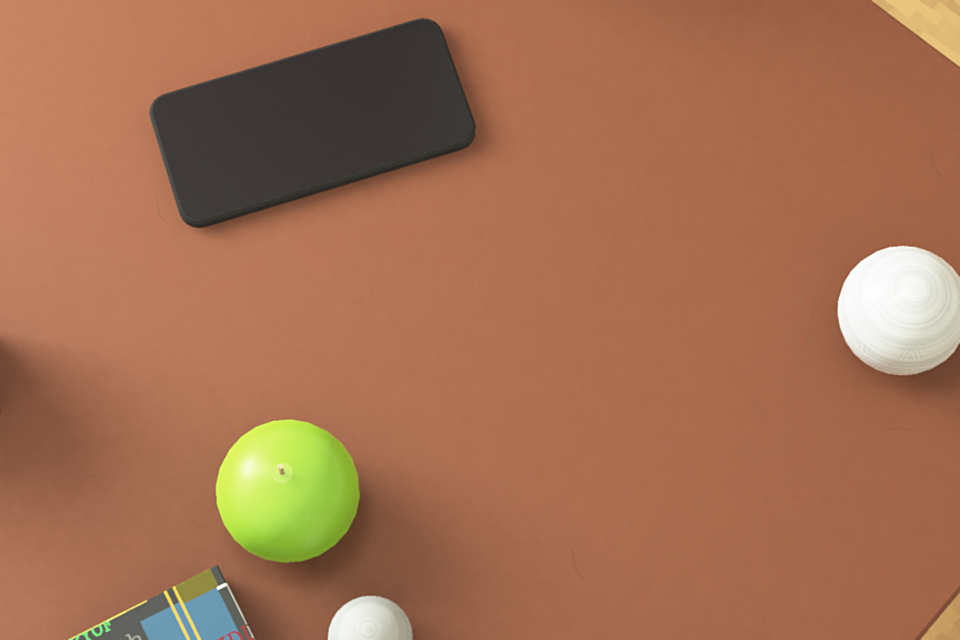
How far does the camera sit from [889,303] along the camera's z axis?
3.643ft

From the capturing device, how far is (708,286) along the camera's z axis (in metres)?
1.178

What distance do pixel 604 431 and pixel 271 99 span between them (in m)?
0.246

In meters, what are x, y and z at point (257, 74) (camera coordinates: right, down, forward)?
(-0.116, -0.128, 1.213)

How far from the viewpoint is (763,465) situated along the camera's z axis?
1146mm

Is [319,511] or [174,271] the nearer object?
[319,511]

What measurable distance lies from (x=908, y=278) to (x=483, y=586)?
9.92 inches

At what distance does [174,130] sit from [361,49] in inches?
4.18

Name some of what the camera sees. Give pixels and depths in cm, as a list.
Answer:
- phone (311,122): 120.3 cm

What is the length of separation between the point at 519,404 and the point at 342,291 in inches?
4.24

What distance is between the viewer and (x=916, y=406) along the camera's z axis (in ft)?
3.791

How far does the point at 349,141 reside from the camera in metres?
1.199

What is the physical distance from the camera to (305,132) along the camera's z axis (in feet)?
3.941

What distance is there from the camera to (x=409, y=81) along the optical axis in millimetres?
1210

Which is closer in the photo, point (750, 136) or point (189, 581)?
point (189, 581)

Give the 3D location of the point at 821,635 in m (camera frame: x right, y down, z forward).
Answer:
(0.164, 0.151, 1.117)

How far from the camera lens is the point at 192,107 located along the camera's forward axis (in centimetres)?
120.7
